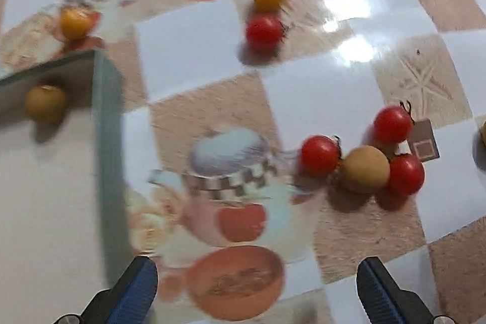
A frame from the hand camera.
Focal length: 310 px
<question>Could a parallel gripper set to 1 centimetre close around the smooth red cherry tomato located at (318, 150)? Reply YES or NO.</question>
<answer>NO</answer>
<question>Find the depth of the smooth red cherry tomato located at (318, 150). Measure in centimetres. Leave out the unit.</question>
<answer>15.0</answer>
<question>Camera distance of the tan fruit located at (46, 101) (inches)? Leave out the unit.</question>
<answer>5.8</answer>
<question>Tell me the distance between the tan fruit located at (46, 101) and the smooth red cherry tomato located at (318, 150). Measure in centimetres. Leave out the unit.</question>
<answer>15.7</answer>
